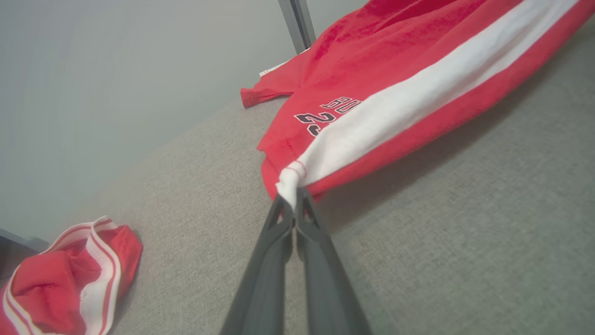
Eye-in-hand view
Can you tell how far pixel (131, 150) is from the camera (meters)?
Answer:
0.591 m.
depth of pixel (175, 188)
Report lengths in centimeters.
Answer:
24.4 cm.
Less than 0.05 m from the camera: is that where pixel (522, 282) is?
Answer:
No.
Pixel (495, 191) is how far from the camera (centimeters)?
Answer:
13.0 cm.
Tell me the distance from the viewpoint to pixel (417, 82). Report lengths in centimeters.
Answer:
13.1 cm.
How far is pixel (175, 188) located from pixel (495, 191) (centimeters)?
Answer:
27.0 cm.
